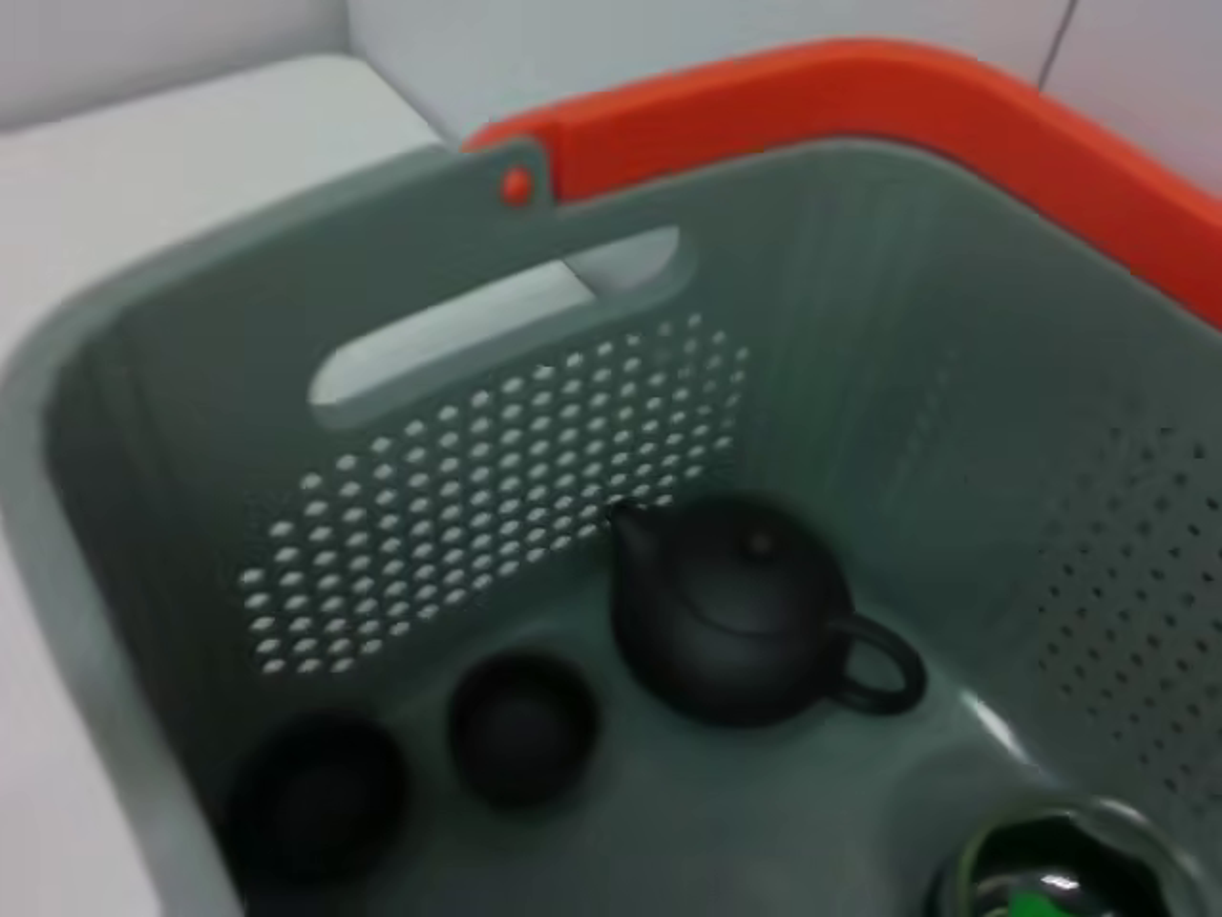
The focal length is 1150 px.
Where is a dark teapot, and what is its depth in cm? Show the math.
Position in the image: (736, 621)
Edge pixels: (761, 500), (774, 721)
Size in the image = √((774 - 761)² + (721 - 500)²) = 221 px
Real size ≈ 7.1 cm
Distance from the camera = focal length × real size / size in the image = 1150 × 7.1 / 221 = 36.9 cm
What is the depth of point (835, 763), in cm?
37.8
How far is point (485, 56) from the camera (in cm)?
53.1
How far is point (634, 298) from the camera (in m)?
0.32
